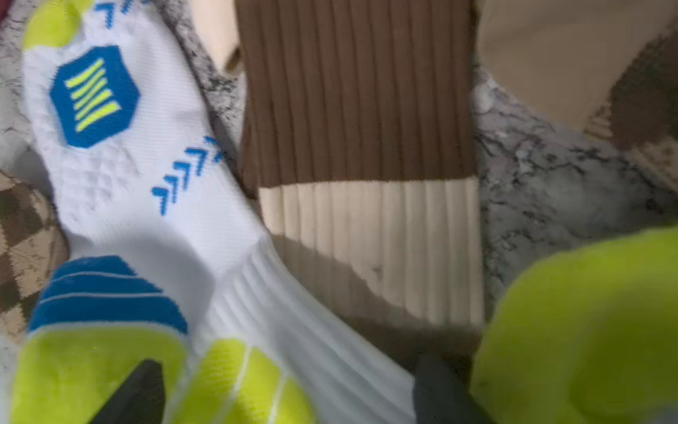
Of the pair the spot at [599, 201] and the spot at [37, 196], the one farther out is the spot at [37, 196].
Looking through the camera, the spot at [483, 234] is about 14cm away.
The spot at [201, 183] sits 16cm from the camera.
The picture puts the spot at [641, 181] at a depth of 13cm.
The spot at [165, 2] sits 18cm from the camera.
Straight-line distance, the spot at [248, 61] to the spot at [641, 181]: 13cm.
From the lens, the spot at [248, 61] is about 15cm away.
